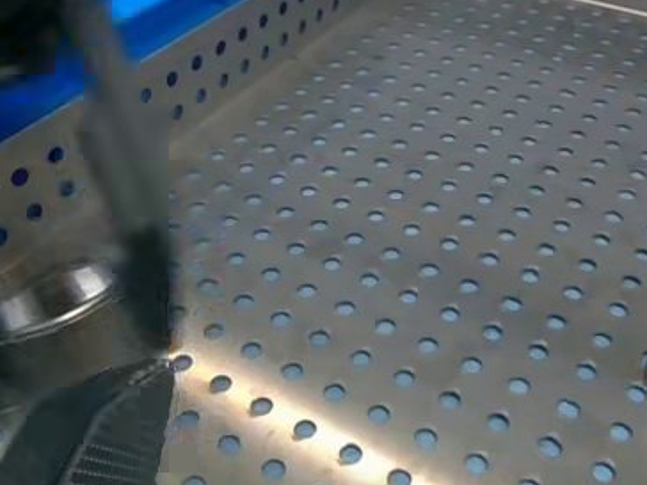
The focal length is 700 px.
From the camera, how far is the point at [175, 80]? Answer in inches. Approx. 12.5 inches.
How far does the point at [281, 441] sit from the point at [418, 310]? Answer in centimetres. Approx. 7.2 centimetres.
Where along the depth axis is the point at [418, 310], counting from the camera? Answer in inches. Approx. 9.9 inches.
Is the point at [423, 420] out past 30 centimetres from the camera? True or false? False.
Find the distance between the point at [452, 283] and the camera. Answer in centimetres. Approx. 26.2 centimetres.
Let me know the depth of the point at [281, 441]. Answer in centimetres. Approx. 20.9 centimetres.
